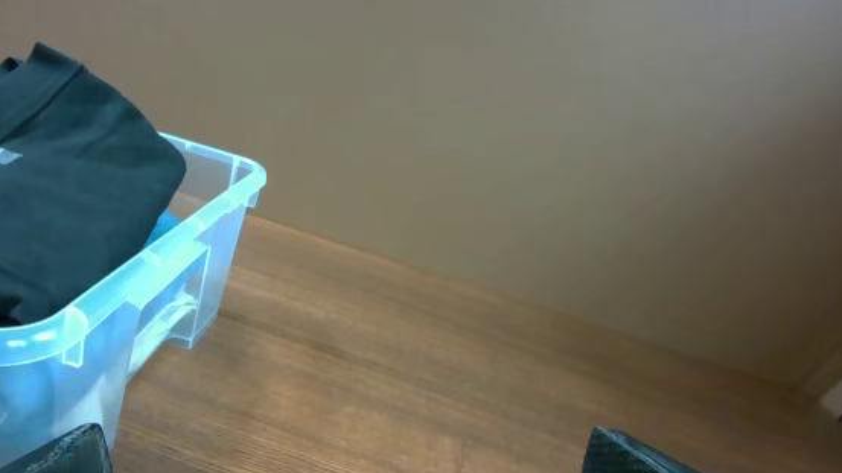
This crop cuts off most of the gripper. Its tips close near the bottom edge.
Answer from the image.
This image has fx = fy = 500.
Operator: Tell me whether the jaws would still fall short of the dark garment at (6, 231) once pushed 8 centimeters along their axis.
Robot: Yes.
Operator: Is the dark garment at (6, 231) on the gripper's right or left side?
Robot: left
